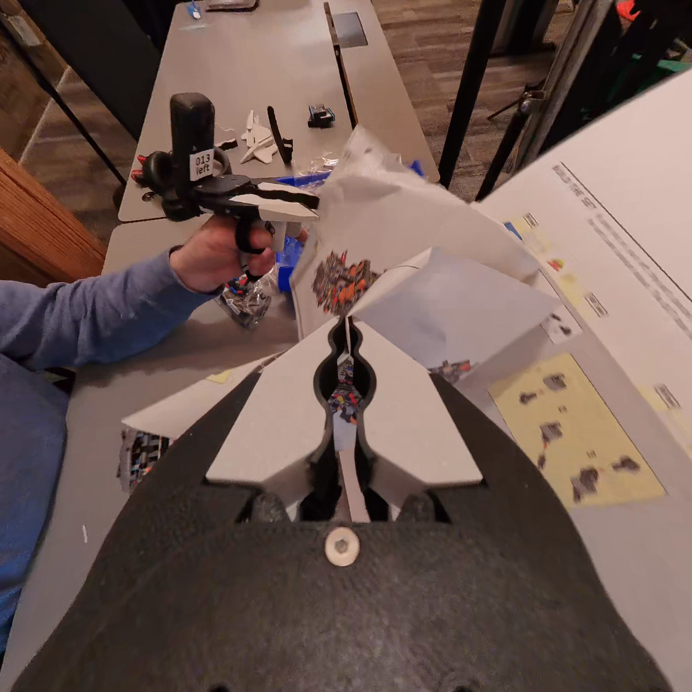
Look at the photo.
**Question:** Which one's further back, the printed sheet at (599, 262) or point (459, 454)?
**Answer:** printed sheet at (599, 262)

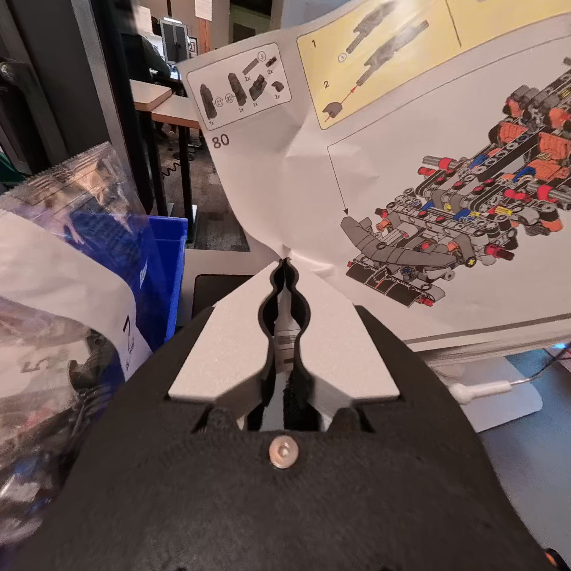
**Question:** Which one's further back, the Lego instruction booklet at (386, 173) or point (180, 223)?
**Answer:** point (180, 223)

